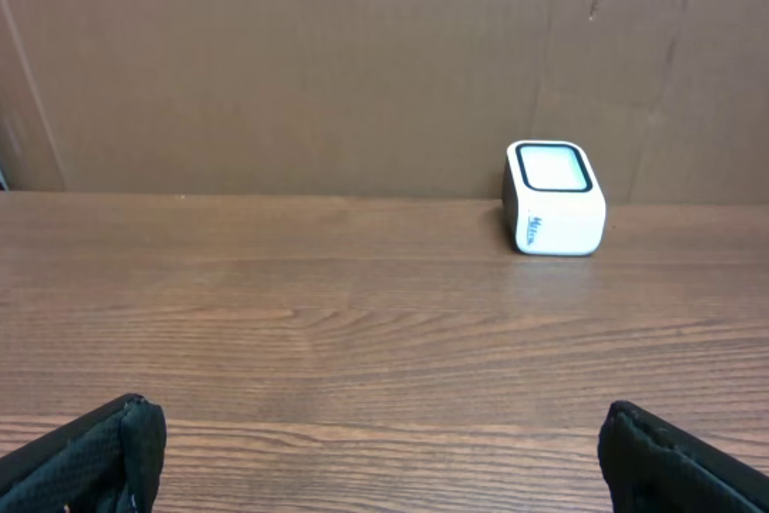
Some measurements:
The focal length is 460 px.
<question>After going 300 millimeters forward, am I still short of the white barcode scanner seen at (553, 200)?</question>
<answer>Yes</answer>
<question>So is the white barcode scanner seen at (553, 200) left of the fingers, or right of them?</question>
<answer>right</answer>
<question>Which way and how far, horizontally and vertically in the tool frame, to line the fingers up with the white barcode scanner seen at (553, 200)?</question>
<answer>181 millimeters to the right, then 83 millimeters down</answer>
